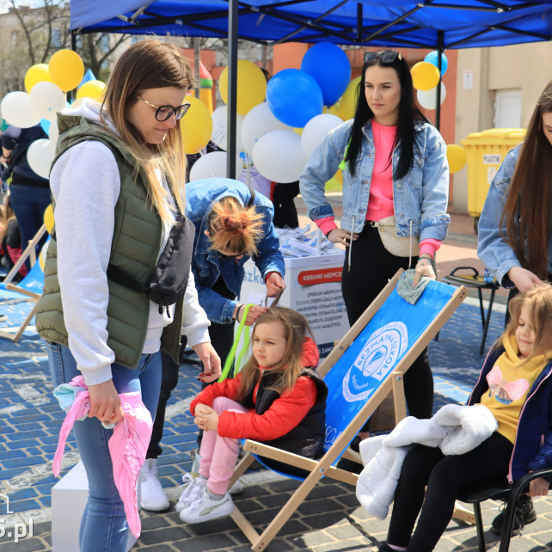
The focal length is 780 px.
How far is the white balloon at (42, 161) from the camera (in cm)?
695.3
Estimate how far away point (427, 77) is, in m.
6.723
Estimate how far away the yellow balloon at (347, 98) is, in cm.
625.6
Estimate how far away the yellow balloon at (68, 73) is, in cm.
672.3
